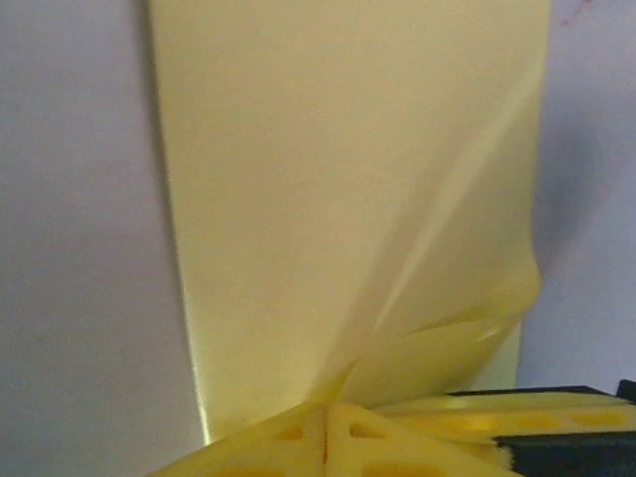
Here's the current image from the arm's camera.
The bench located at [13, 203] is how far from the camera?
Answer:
about 6.5 centimeters
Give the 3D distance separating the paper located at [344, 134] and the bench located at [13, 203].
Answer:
about 5.3 centimeters
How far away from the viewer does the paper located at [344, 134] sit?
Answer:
about 9.5 centimeters
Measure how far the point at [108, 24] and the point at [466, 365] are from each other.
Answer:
about 11.2 centimeters
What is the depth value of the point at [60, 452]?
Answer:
about 7.7 centimeters
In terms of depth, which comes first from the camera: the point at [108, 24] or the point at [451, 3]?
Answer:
the point at [108, 24]
